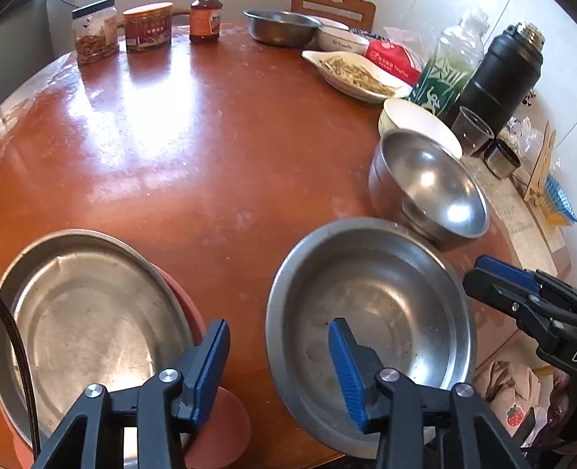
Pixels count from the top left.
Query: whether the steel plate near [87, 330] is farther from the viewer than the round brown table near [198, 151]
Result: Nope
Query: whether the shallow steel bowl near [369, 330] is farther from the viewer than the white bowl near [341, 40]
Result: Nope
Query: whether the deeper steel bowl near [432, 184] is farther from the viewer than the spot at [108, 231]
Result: Yep
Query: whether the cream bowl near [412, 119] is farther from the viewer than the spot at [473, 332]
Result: Yep
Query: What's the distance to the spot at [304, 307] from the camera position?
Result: 6.4 in from the camera.
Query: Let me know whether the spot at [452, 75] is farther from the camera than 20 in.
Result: Nope
